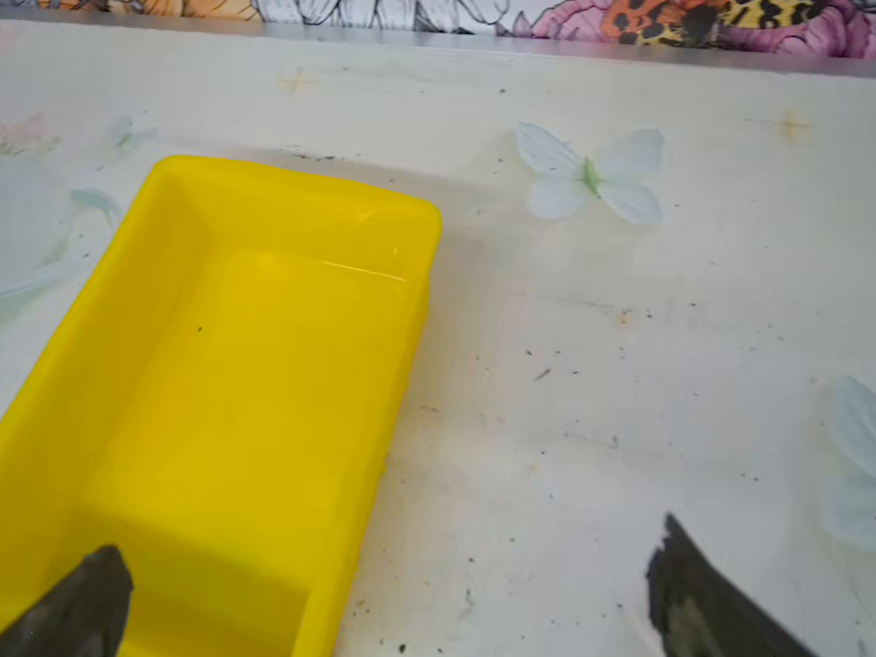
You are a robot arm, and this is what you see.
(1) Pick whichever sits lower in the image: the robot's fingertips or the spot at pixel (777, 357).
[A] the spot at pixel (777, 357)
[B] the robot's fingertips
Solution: B
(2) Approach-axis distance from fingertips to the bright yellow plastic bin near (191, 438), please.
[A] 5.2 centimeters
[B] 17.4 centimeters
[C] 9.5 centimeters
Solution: B
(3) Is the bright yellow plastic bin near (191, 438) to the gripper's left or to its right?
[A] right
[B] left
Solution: B
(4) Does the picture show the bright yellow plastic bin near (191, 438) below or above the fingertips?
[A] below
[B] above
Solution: B
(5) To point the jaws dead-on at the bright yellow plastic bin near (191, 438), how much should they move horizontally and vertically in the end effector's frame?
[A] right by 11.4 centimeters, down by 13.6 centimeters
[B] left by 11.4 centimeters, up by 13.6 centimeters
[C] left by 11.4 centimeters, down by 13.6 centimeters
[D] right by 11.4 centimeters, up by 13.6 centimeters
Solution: C
